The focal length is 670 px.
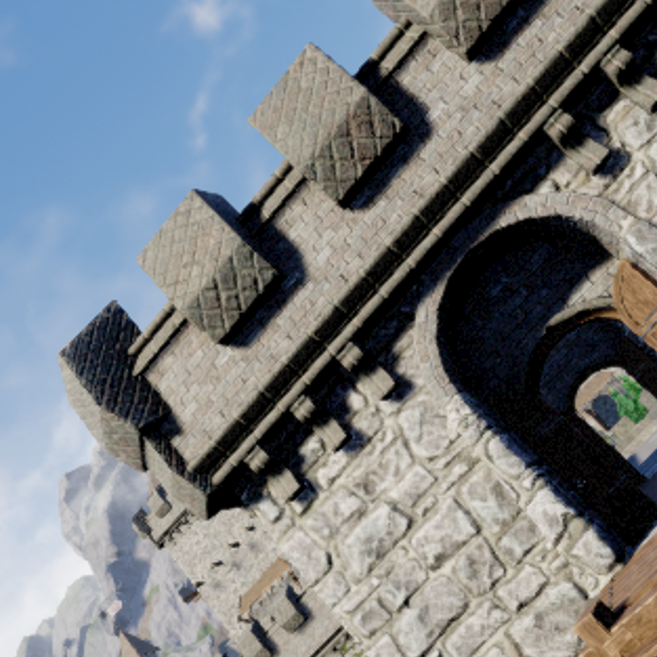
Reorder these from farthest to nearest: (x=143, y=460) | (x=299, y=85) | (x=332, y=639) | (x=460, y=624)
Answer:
1. (x=332, y=639)
2. (x=143, y=460)
3. (x=299, y=85)
4. (x=460, y=624)

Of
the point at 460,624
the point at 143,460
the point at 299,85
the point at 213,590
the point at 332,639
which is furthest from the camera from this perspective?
the point at 213,590

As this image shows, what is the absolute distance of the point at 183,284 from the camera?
964 cm

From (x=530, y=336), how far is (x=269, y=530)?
473 centimetres

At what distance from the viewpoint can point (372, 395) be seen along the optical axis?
9303 mm

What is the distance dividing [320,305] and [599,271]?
398cm

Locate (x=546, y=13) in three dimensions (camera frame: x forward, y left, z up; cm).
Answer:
(859, -279, 396)

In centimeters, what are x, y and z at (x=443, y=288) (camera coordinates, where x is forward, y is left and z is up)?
(902, -158, 51)

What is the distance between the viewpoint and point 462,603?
8.35m

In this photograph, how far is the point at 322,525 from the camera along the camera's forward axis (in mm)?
9319

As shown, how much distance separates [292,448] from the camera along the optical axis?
381 inches

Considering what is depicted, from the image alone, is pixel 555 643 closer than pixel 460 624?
Yes

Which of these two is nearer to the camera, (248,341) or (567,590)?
(567,590)

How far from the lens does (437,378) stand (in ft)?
29.1

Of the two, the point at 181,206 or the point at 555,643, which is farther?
the point at 181,206

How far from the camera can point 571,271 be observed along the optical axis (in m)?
9.48

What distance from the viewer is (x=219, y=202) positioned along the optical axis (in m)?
10.4

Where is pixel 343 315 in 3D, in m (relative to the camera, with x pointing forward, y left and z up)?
(9.19, -0.23, 0.14)

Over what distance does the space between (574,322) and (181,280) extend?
18.4 ft

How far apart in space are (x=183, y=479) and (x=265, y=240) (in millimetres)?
3606

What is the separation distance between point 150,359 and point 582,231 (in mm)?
6473

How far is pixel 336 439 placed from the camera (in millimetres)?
9211

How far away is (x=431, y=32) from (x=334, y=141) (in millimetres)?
1945
